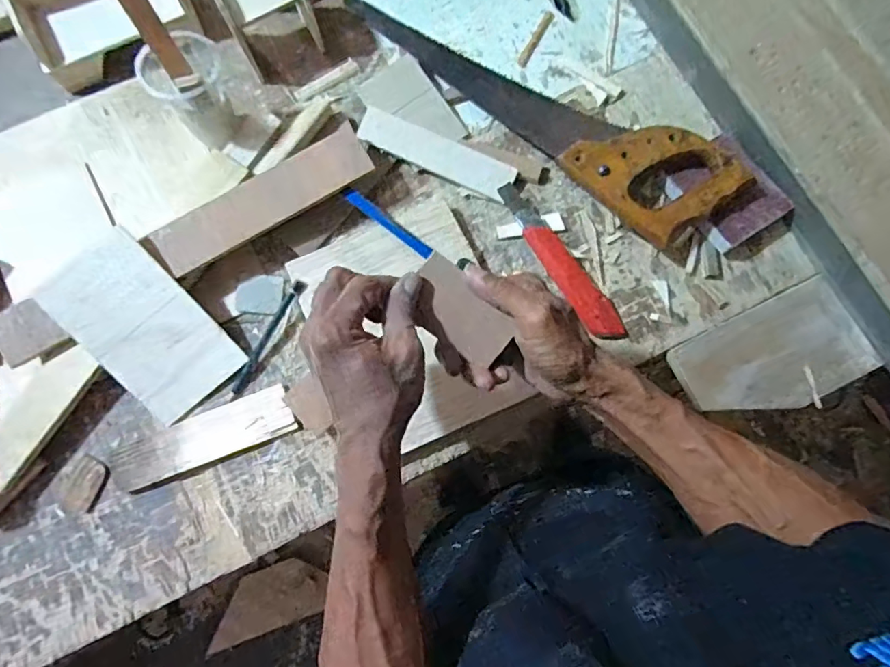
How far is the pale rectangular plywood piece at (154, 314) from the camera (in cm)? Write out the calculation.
Edge pixels: (72, 257), (209, 396)
Physical size ≈ 17.5 cm
Size in pixels = √((209 - 72)² + (396 - 257)²) = 195 px
Focal length ≈ 500 px
Distance = focal length · physical size / size in pixels = 500 · 17.5 / 195 = 44.9 cm
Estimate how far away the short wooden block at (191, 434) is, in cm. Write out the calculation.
Edge pixels: (110, 475), (288, 407)
Physical size ≈ 17.5 cm
Size in pixels = √((288 - 110)² + (475 - 407)²) = 191 px
Distance = focal length · physical size / size in pixels = 500 · 17.5 / 191 = 45.8 cm
